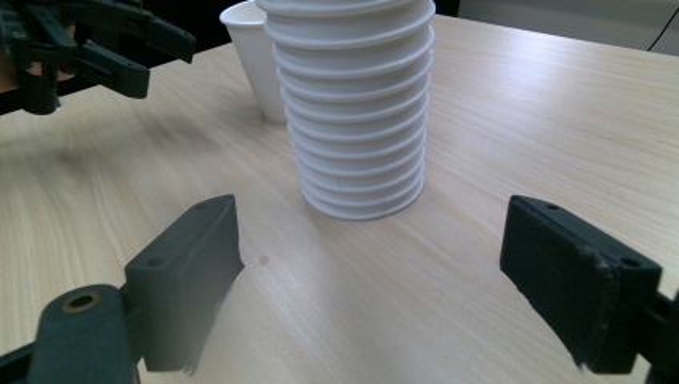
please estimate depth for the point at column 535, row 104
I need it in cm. 30.6 centimetres.
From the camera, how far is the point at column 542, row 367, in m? 0.144 metres.
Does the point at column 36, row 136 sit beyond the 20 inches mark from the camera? No.
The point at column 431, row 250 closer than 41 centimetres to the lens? Yes.
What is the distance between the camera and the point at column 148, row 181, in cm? 27.7 centimetres.
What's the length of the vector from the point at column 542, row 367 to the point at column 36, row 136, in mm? 473 millimetres.
